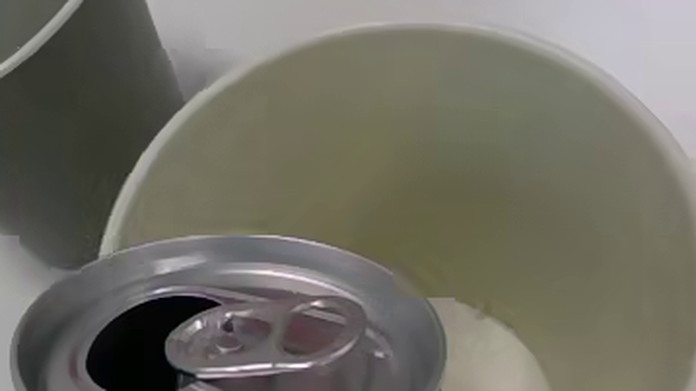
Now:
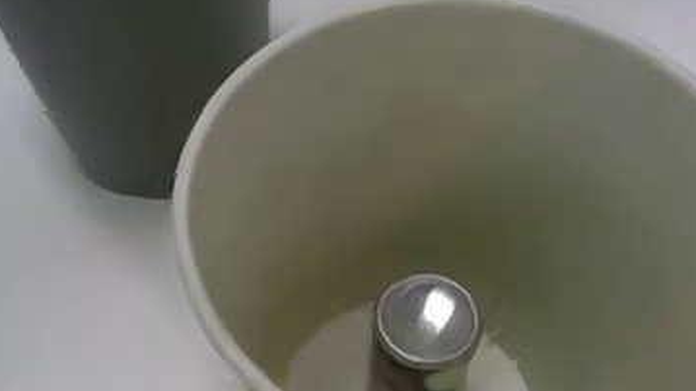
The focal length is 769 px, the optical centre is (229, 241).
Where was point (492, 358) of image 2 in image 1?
[485, 333]
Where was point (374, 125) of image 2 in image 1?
[290, 162]
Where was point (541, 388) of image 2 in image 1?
[541, 348]
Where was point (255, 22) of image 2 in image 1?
[151, 71]
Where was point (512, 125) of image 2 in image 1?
[424, 122]
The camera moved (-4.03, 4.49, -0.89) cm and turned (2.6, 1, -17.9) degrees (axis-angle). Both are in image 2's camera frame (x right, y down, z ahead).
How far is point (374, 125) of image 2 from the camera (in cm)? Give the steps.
Match in image 1: (290, 162)
Lens distortion: small
Corrected for the turn = (290, 162) rotated by (-2.6, -1, 17.9) degrees = (292, 217)
Disparity in y = 217 - 125 = 92 px
Pixels from centre = 217 - 241 = -24 px
Depth = (focal length * move down - pixels from centre * move ahead) / disparity = (769 * 4.49 - (-24) * (-0.89)) / 92 = (3452.81 - 21.36) / 92 = 3431.45 / 92 = 37.3 cm
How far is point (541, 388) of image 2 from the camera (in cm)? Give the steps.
Match in image 1: (541, 348)
Lens distortion: small
Corrected for the turn = (541, 348) rotated by (-2.6, -1, 17.9) degrees = (475, 472)
Disparity in y = 472 - 388 = 84 px
Pixels from centre = 472 - 241 = 231 px
Depth = (focal length * move down - pixels from centre * move ahead) / disparity = (769 * 4.49 - 231 * (-0.89)) / 84 = (3452.81 - (-205.59)) / 84 = 3658.4 / 84 = 43.6 cm
